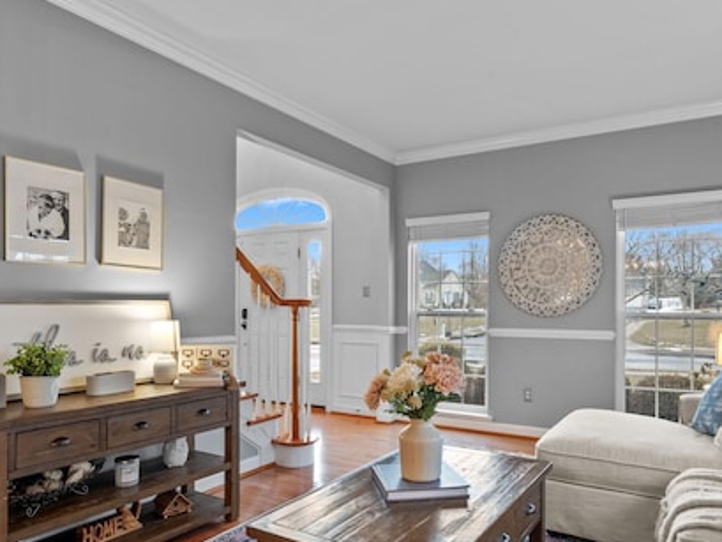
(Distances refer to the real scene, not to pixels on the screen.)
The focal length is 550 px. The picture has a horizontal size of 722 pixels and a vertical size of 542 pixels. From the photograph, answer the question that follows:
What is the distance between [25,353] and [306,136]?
2747mm

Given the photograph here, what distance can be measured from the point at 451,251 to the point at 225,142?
2.60 meters

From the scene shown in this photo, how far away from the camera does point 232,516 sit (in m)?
3.01

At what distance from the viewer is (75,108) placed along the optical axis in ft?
9.43

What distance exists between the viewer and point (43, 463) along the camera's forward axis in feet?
7.22

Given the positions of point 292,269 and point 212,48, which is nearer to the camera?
point 212,48

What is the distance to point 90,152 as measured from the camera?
2.93m

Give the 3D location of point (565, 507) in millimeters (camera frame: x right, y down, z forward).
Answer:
(1057, 1222, 2740)

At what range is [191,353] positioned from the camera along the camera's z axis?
10.4ft

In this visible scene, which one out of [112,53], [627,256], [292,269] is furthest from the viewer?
[292,269]

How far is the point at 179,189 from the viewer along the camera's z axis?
3390 mm

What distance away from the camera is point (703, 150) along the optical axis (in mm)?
4308

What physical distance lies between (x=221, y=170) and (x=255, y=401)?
169 cm

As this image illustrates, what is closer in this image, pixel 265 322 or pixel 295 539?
pixel 295 539

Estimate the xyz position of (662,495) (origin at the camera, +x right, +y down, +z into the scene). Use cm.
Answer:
(143, 106, 251)

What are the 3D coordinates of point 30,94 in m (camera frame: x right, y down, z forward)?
(-1.56, -0.83, 2.69)

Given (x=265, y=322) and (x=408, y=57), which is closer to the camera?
(x=408, y=57)

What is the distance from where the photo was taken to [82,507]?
2.35m

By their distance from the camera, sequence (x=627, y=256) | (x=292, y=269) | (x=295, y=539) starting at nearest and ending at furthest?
(x=295, y=539) < (x=627, y=256) < (x=292, y=269)

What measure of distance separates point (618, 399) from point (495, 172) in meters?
2.30

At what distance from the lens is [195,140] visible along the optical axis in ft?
11.5

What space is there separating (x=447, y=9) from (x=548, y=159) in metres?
2.33

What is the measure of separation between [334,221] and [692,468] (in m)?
4.36
